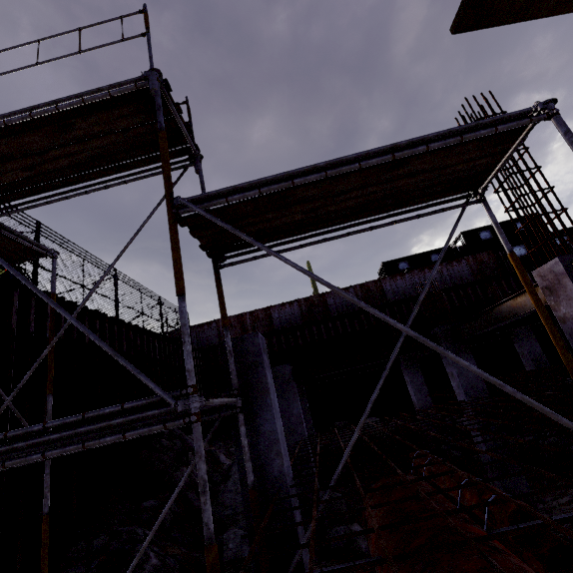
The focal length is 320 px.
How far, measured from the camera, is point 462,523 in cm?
310

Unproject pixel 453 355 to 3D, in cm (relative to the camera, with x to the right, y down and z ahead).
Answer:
(131, 54, 252)

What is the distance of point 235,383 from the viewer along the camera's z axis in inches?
163

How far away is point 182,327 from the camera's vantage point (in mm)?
2869

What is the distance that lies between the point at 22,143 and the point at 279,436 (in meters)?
5.42

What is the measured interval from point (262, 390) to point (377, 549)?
7.16ft

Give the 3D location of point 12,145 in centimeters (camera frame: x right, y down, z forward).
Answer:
(-389, -200, 447)

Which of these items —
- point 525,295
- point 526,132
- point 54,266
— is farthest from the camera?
point 54,266

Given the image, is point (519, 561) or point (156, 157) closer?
point (519, 561)

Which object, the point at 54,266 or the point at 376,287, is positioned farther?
the point at 376,287

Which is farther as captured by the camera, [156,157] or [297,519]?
[156,157]

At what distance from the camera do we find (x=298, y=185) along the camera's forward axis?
3597 millimetres

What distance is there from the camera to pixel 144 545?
371 centimetres

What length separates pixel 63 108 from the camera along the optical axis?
399cm

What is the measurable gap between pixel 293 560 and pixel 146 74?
5.98 meters

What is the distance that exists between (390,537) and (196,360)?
1669 cm

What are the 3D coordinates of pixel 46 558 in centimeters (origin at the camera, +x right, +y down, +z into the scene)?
(-387, 438, 516)

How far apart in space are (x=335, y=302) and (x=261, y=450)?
18.5 meters

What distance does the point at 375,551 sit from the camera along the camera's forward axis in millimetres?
3700

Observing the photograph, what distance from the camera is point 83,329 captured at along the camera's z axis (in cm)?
291

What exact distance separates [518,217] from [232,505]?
413 inches

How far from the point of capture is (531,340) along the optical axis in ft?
44.5

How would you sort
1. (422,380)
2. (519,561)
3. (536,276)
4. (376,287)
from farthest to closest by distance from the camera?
(376,287)
(422,380)
(536,276)
(519,561)
